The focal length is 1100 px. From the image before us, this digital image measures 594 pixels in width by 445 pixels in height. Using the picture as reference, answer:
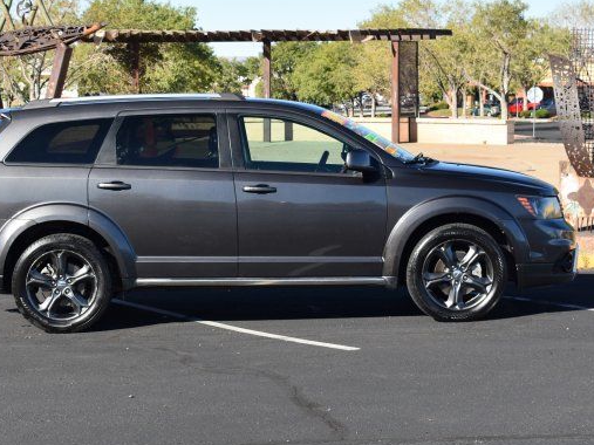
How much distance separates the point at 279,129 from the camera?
9.49 metres

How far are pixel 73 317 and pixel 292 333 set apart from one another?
1.73 meters

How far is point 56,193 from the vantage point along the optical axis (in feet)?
27.9

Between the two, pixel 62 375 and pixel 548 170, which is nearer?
pixel 62 375

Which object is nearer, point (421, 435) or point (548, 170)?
point (421, 435)

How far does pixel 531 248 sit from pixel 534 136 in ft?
141

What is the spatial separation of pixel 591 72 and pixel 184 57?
4955 centimetres

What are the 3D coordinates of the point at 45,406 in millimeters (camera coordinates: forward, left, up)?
(6397, 1479, -1084)

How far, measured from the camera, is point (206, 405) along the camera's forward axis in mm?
6421

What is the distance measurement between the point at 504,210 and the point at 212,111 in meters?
2.46

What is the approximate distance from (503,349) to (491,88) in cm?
7119

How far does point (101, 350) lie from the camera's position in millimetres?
7988

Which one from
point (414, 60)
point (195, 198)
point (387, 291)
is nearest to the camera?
point (195, 198)

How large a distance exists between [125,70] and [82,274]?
42701mm

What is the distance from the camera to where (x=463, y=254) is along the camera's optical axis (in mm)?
8919

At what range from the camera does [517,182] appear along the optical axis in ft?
29.6

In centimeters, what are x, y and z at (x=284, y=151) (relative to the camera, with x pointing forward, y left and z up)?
(912, 11, 59)

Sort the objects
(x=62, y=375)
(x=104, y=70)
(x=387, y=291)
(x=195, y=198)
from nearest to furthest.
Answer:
(x=62, y=375), (x=195, y=198), (x=387, y=291), (x=104, y=70)

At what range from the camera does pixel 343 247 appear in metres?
8.69

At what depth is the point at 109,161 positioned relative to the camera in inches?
340

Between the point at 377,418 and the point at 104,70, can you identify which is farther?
the point at 104,70

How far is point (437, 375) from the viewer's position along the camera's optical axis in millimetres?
7142

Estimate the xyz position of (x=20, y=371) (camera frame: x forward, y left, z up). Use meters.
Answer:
(7.30, 1.85, -1.00)
